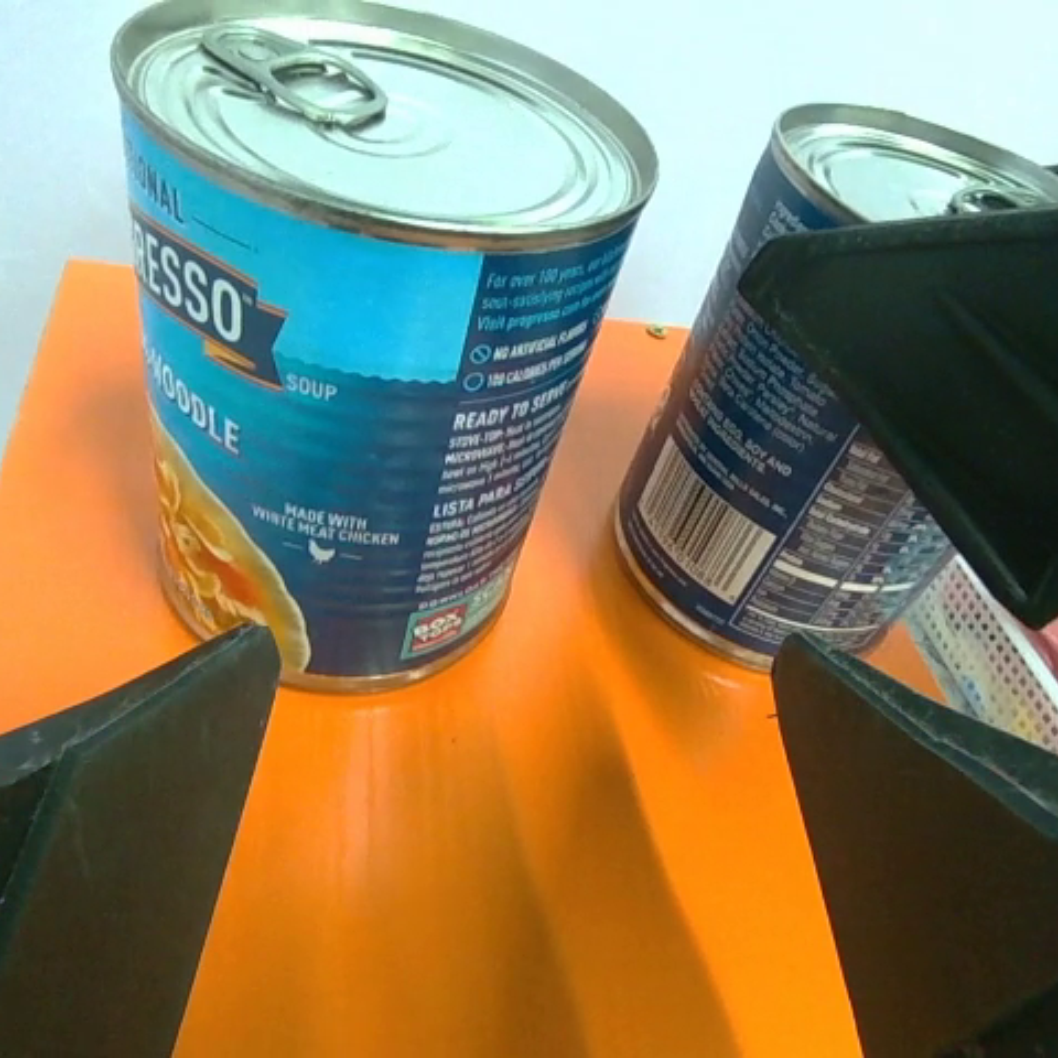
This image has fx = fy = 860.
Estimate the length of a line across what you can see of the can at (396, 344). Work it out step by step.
Real size ≈ 7.3 cm
Opposite edges: (144, 344), (589, 344)
Apparent size = 589 - 144 = 445 px
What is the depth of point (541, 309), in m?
0.13
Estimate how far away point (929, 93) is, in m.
0.47
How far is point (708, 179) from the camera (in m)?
0.48
